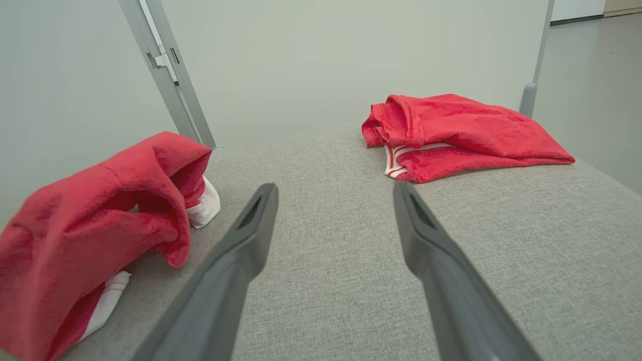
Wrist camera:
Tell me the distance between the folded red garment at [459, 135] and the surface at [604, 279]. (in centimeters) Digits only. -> 17.4
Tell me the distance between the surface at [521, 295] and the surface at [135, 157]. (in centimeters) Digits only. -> 28.8
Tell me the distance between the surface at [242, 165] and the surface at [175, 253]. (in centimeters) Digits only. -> 18.1
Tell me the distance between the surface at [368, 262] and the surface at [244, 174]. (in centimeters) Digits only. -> 21.0
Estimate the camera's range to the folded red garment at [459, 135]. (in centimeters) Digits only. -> 31.1
